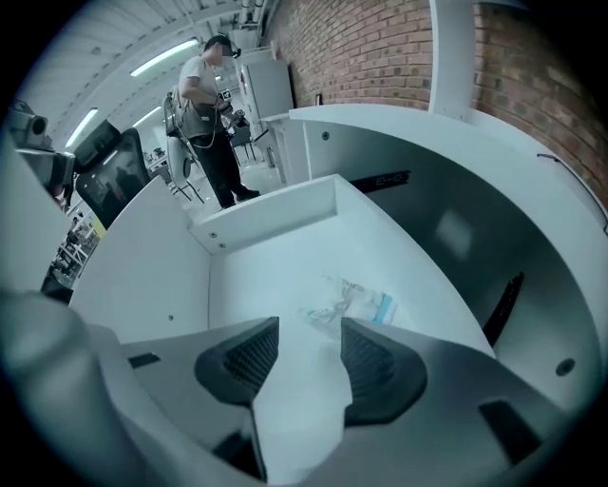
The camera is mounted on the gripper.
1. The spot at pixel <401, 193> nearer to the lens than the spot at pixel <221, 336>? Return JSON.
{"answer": false}
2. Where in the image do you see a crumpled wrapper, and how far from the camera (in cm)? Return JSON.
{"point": [357, 302], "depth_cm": 16.7}
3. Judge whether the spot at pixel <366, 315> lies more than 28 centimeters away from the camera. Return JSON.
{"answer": false}
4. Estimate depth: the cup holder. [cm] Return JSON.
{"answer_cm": null}
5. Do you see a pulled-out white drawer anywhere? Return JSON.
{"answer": true}
